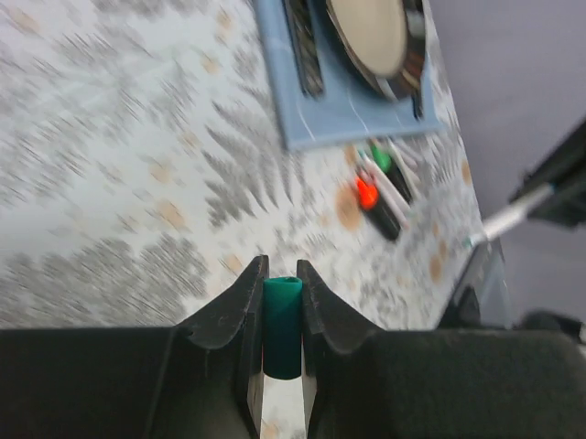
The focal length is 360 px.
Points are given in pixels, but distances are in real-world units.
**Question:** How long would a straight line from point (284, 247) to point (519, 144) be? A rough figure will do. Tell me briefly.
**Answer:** They're about 532 mm apart.

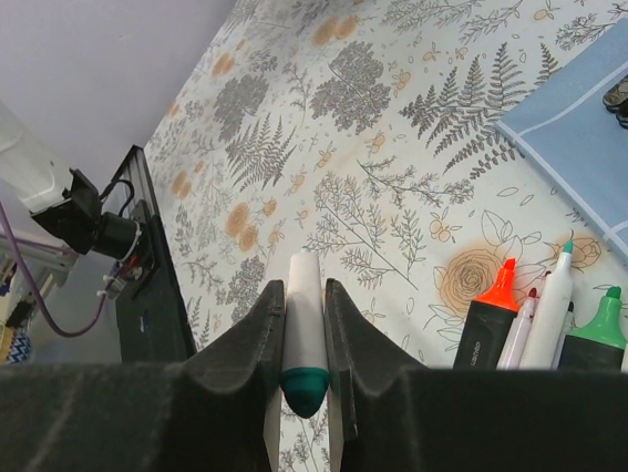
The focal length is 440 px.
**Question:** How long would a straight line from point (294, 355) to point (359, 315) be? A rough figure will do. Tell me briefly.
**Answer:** They're about 19 mm apart.

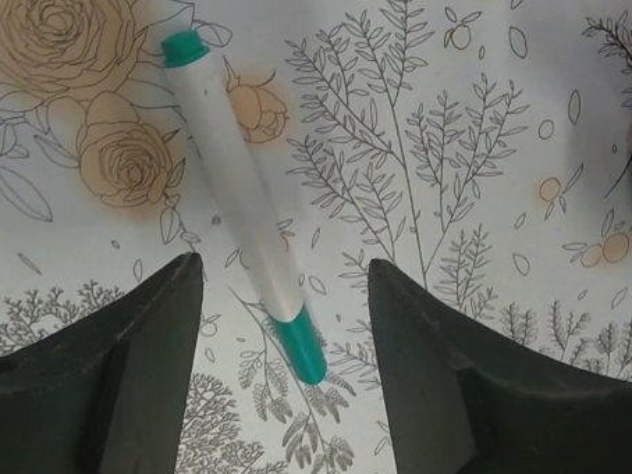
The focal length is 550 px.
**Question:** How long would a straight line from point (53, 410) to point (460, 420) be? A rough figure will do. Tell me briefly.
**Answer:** They're about 52 mm apart.

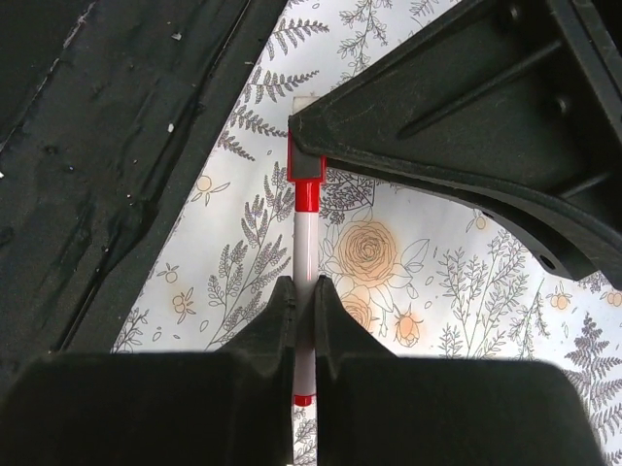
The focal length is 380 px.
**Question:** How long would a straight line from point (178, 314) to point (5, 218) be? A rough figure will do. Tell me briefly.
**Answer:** They're about 91 mm apart.

